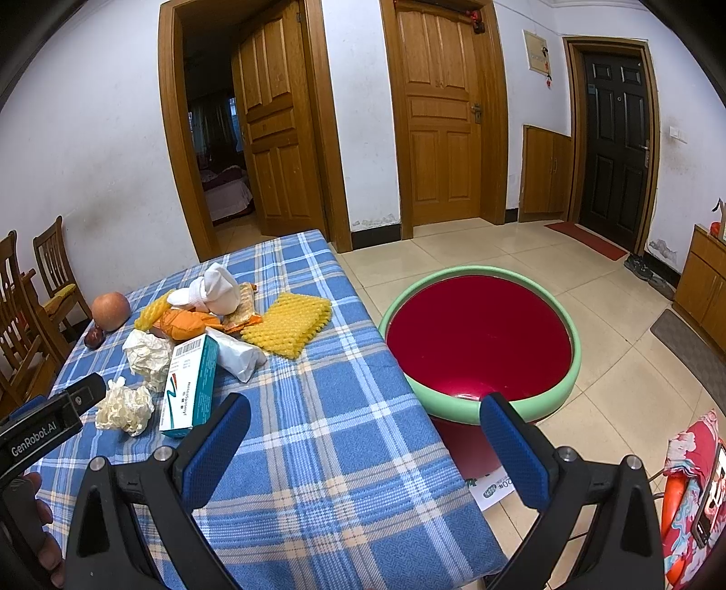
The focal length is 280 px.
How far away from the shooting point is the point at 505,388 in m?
0.440

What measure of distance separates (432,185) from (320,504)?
2179 mm

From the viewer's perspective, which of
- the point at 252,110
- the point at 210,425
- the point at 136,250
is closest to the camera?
the point at 210,425

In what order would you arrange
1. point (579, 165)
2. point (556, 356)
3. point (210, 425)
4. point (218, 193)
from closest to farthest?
point (210, 425)
point (556, 356)
point (579, 165)
point (218, 193)

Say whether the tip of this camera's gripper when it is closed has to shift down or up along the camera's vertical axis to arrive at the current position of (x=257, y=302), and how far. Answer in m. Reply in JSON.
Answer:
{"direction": "up", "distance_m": 0.054}

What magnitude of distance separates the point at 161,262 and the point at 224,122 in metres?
2.612

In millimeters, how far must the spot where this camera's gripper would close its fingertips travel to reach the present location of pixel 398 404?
87

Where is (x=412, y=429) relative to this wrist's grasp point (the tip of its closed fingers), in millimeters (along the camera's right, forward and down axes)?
(34, 58, 46)

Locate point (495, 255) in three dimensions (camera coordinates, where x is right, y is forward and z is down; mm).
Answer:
(837, 1611, -383)

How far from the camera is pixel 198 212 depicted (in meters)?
1.347

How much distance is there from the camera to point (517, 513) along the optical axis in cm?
49.2

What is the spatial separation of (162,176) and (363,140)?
121.2 centimetres

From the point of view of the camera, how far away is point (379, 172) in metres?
1.575

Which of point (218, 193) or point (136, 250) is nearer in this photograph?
point (136, 250)

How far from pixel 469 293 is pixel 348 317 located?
0.200 metres

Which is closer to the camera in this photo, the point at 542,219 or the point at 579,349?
the point at 579,349

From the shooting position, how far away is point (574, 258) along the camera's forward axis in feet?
5.025

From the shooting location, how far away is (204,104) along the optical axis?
240.1 centimetres

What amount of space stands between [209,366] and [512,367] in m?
0.432

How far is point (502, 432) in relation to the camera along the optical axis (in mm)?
86

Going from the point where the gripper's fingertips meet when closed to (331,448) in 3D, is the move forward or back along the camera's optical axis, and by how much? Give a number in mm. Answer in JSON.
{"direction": "forward", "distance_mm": 52}

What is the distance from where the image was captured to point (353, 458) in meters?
0.174

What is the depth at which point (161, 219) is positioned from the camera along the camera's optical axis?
50.19 inches

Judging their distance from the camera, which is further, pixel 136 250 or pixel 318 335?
pixel 136 250

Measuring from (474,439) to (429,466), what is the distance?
0.319ft

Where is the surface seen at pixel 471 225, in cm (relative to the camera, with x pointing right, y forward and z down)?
(87.5, 206.6, -73.2)

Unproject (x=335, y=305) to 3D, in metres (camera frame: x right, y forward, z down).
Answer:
(-0.033, 0.319, -0.011)
